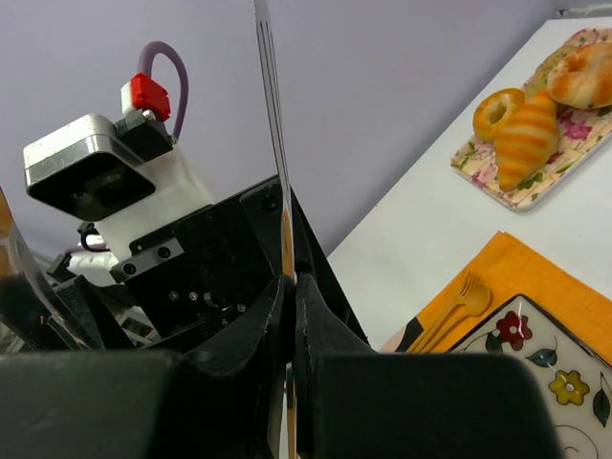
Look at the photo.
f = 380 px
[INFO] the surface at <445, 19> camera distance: 27.8in.
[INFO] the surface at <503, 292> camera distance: 18.4in.
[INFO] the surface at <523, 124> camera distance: 20.7in.
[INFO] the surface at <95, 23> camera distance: 24.4in.
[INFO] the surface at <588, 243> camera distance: 16.9in.
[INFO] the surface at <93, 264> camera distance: 16.4in.
